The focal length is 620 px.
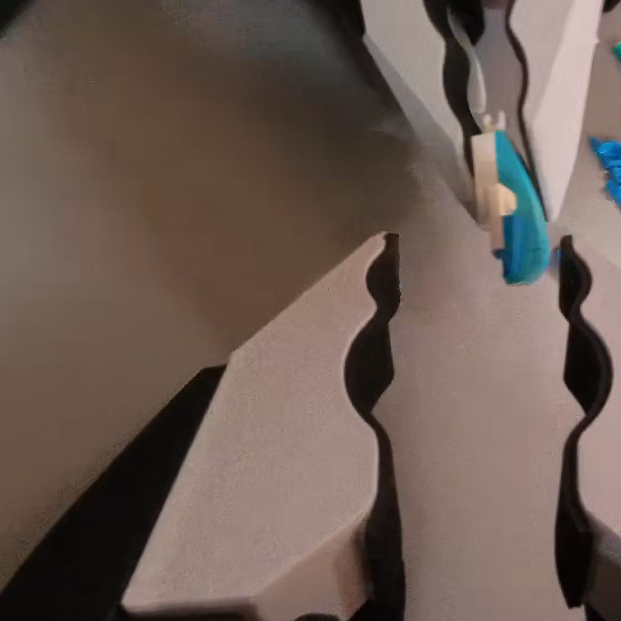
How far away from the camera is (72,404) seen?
177 mm

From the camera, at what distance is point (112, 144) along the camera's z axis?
0.207 meters

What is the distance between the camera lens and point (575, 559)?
0.070 meters

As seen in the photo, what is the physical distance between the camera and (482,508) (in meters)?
0.180

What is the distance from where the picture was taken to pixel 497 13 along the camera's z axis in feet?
0.879

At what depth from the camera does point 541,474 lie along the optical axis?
18.7cm

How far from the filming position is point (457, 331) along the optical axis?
0.201m

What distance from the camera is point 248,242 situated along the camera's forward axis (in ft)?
0.661

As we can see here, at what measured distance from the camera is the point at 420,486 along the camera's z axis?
18.0 cm
